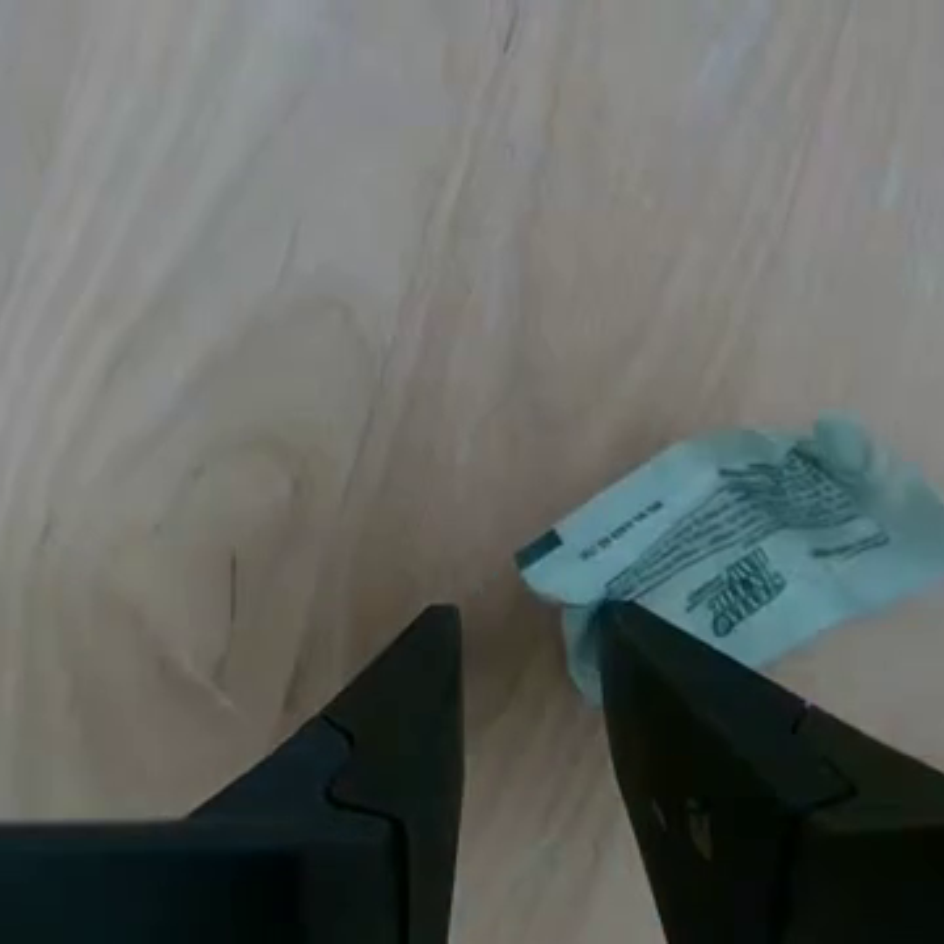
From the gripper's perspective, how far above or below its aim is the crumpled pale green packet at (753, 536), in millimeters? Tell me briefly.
Moving 11 millimeters up aligns it.
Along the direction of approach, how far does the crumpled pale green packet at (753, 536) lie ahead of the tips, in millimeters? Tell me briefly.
Approximately 6 millimeters.
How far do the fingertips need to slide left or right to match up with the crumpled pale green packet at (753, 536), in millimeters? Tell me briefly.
Probably 30 millimeters to the right.
